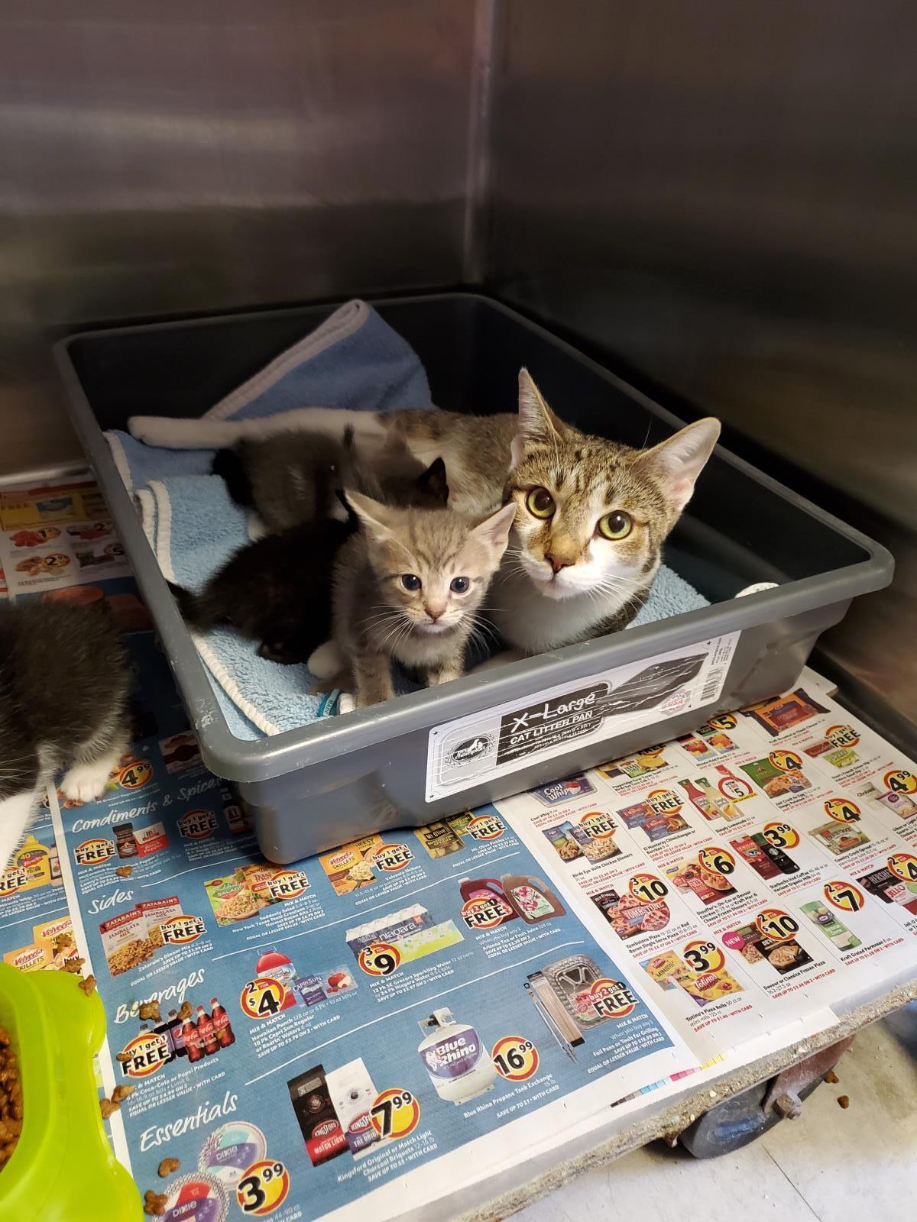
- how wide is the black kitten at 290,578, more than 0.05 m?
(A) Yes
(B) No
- (A) Yes
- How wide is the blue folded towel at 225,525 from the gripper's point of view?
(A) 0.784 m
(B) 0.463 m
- (B) 0.463 m
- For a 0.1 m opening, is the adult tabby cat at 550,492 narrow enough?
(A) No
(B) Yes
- (A) No
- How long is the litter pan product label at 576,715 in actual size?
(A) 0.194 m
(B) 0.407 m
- (A) 0.194 m
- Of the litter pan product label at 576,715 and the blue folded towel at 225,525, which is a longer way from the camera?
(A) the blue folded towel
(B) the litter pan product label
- (A) the blue folded towel
